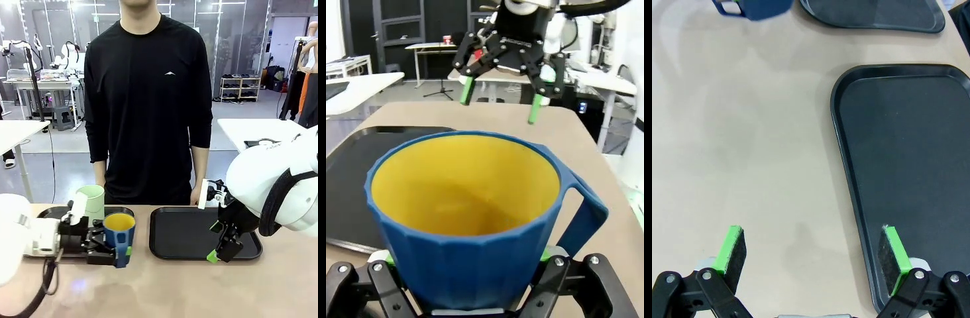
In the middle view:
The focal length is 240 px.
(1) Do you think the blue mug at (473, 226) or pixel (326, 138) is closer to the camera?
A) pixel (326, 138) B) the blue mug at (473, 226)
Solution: B
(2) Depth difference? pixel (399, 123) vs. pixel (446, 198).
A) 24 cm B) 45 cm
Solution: B
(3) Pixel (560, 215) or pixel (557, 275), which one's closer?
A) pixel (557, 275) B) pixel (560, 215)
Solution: A
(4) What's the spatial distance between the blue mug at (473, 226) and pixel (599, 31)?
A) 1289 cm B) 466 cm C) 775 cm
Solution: B
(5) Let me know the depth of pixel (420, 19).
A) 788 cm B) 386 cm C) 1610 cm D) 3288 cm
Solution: B
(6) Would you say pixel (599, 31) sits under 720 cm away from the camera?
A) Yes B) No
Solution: A
